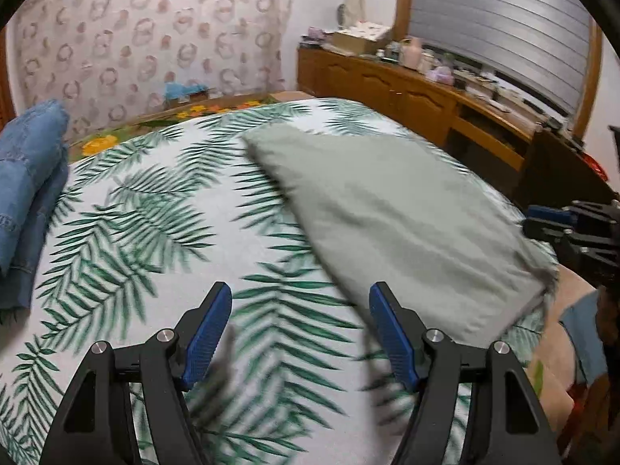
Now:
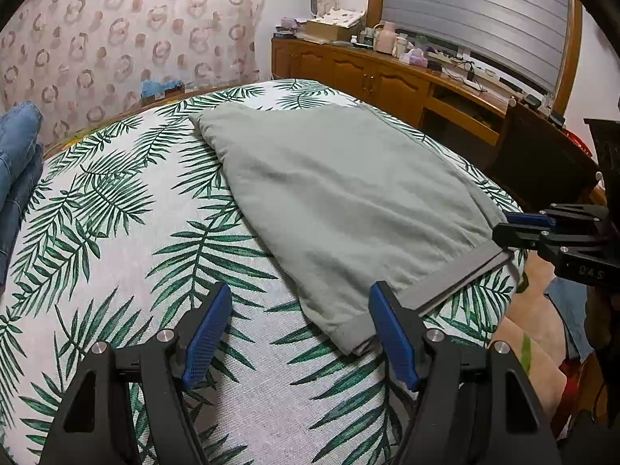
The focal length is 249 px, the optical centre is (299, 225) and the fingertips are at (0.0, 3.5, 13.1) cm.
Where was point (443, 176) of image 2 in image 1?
[492, 219]
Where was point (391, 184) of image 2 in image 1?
[453, 230]
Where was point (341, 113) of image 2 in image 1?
[395, 143]
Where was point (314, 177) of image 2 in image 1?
[387, 221]
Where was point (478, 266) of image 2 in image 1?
[521, 309]
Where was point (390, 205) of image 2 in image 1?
[455, 254]
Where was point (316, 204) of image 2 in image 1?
[391, 251]
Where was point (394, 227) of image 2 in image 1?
[463, 278]
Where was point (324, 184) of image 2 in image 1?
[398, 230]
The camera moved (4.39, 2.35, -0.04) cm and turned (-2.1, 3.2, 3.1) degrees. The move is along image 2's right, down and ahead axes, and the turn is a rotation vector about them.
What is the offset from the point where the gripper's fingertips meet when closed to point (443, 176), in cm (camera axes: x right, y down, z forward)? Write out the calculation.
In image 1: (492, 219)
Lens distortion: too large to triangulate
Depth by eye ≈ 20.6 cm
Right of the camera ≈ 13.9 cm
Down from the camera ≈ -4.7 cm
From the fingertips = (right, down, depth) − fingertips = (13.9, -4.7, 20.6) − (0.0, 3.5, 13.1) = (13.9, -8.2, 7.5) cm
Between the fingers? no
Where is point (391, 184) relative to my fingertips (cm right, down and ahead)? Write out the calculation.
In image 1: (453, 230)
Lens distortion: too large to triangulate
Depth by eye ≈ 19.0 cm
Right of the camera ≈ 7.5 cm
Down from the camera ≈ -3.3 cm
From the fingertips = (right, down, depth) − fingertips = (7.5, -3.3, 19.0) − (0.0, 3.5, 13.1) = (7.5, -6.8, 5.9) cm
Between the fingers? no
